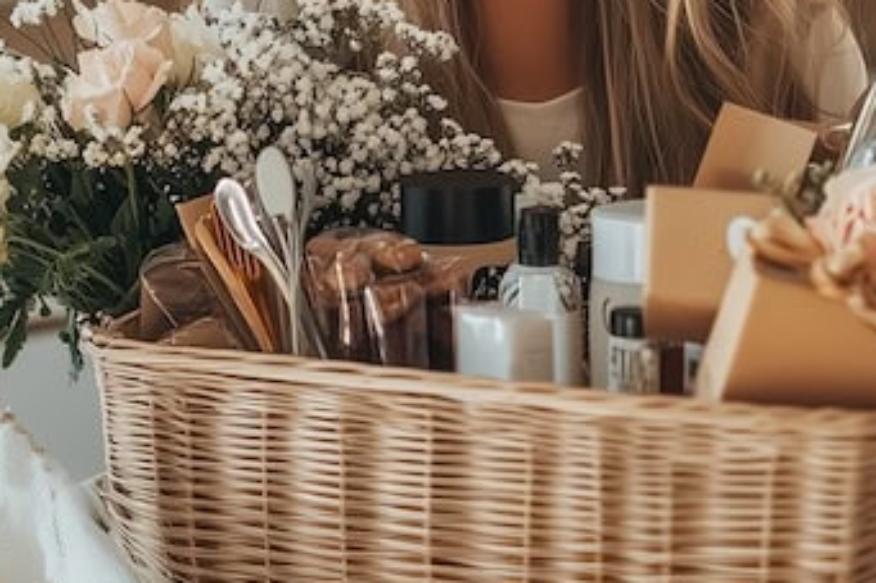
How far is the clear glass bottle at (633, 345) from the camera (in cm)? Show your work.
Opposite edges: (632, 305), (632, 395)
True span ≈ 3.4 cm
Span in pixels = 395 - 305 = 90 px
Focal length ≈ 2710 px
Depth = focal length · true span / span in pixels = 2710 · 3.4 / 90 = 102.4 cm
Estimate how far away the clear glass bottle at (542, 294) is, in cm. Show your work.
Opposite edges: (541, 202), (557, 384)
True span ≈ 7.4 cm
Span in pixels = √((557 - 541)² + (384 - 202)²) = 183 px
Depth = focal length · true span / span in pixels = 2710 · 7.4 / 183 = 109.6 cm
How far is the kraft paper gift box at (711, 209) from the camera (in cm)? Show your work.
Opposite edges: (778, 118), (651, 338)
True span ≈ 9.7 cm
Span in pixels = √((778 - 651)² + (338 - 118)²) = 254 px
Depth = focal length · true span / span in pixels = 2710 · 9.7 / 254 = 103.5 cm
